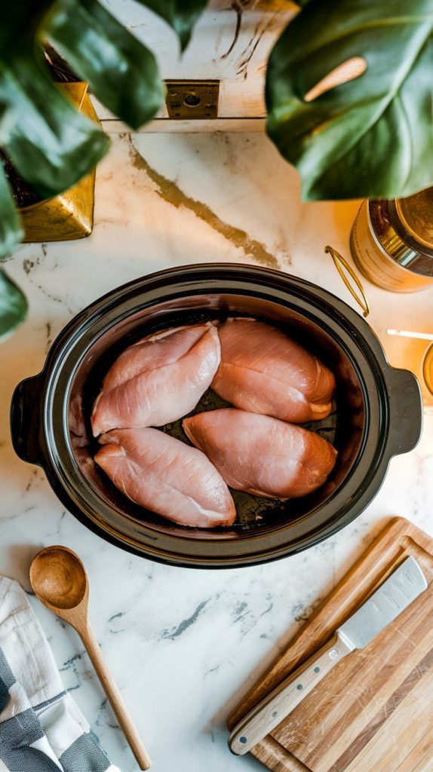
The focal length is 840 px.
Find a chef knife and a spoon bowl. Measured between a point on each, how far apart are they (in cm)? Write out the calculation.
Chef knife: pixel (332, 654), depth ≈ 84.1 cm
Spoon bowl: pixel (59, 577), depth ≈ 86.1 cm
Offset across the image ≈ 28.7 cm
Depth offset = 86.1 - 84.1 = 2.0 cm
Total distance = sqrt(offset across the image^2 + depth offset^2) = sqrt(28.7^2 + 2.0^2) = 28.8 cm
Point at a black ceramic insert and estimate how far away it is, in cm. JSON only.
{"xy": [190, 301], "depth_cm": 81.5}
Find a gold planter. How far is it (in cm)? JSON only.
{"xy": [67, 203], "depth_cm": 81.2}
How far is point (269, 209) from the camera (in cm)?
90.0
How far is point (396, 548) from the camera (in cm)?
87.2
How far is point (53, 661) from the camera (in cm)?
86.0
